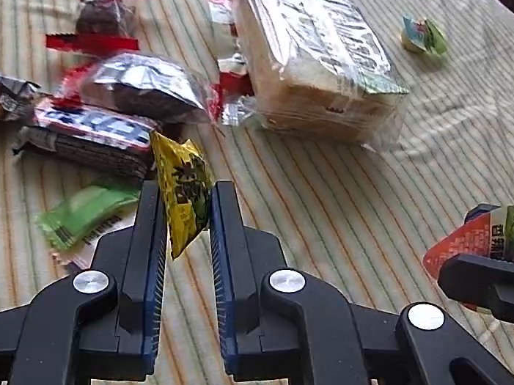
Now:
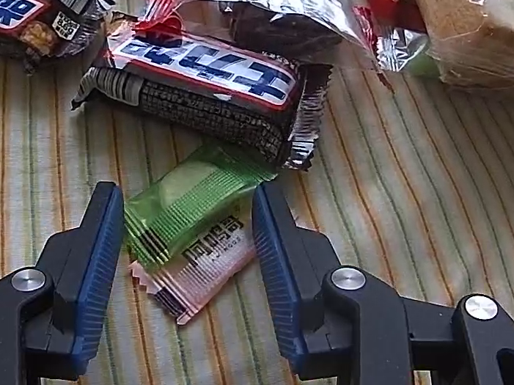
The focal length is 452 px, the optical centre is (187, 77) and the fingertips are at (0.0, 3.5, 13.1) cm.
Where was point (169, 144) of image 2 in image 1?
[76, 175]
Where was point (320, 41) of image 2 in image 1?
[173, 106]
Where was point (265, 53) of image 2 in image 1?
[137, 116]
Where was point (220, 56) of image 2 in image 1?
[106, 118]
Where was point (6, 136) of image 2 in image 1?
out of view
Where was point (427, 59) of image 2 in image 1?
[256, 114]
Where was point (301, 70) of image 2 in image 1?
[164, 127]
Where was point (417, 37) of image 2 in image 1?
[253, 100]
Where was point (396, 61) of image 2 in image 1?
[235, 118]
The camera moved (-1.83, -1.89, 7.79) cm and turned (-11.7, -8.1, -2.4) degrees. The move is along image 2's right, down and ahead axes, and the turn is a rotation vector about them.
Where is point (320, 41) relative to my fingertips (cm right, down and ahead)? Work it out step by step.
In image 1: (173, 106)
Lens distortion: small
With the camera's turn undone = (173, 106) rotated by (11.7, 8.1, 2.4) degrees = (238, 14)
Parallax in x = 238 - 320 = -82 px
Pixels from centre = 238 - 187 = 51 px
Depth = (focal length * move right - pixels from centre * move ahead) / parallax = (452 * (-1.83) - 51 * 7.79) / (-82) = (-827.16 - 397.29) / (-82) = -1224.45 / (-82) = 14.9 cm
Right of the camera = (x - centre x) * depth / focal length = (320 - 187) * 14.9 / 452 = 4.4 cm
Down from the camera = (y - centre y) * depth / focal length = (41 - 77) * 14.9 / 452 = -1.2 cm
From the fingertips = (right, down, depth) - fingertips = (4.4, -1.2, 14.9) - (0.0, 3.5, 13.1) = (4.4, -4.7, 1.8) cm
Between the fingers? no
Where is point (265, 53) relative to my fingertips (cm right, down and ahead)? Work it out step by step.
In image 1: (137, 116)
Lens distortion: small
With the camera's turn undone = (137, 116) rotated by (11.7, 8.1, 2.4) degrees = (202, 22)
Parallax in x = 202 - 265 = -63 px
Pixels from centre = 202 - 187 = 15 px
Depth = (focal length * move right - pixels from centre * move ahead) / parallax = (452 * (-1.83) - 15 * 7.79) / (-63) = (-827.16 - 116.85) / (-63) = -944.01 / (-63) = 15.0 cm
Right of the camera = (x - centre x) * depth / focal length = (265 - 187) * 15.0 / 452 = 2.6 cm
Down from the camera = (y - centre y) * depth / focal length = (53 - 77) * 15.0 / 452 = -0.8 cm
From the fingertips = (right, down, depth) - fingertips = (2.6, -0.8, 15.0) - (0.0, 3.5, 13.1) = (2.6, -4.3, 1.9) cm
Between the fingers? no
